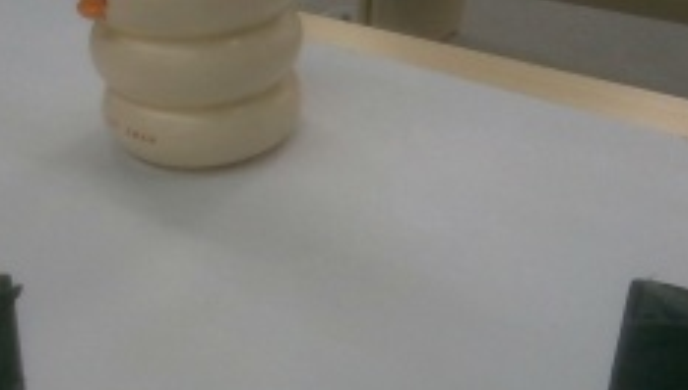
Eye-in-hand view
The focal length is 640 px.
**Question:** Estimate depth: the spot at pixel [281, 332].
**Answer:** 227 millimetres

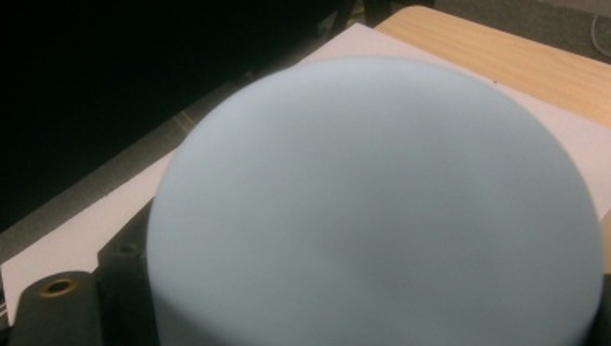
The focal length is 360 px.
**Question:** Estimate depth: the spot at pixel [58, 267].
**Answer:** 343 millimetres

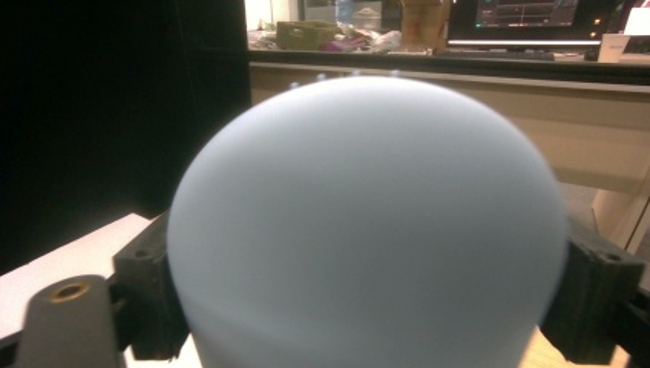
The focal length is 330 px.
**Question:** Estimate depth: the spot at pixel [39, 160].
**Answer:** 974 millimetres

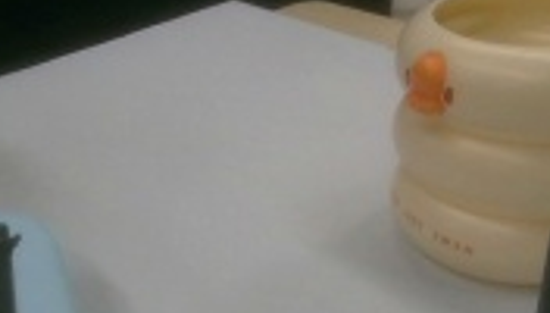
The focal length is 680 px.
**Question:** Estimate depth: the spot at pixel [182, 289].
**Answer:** 296 millimetres

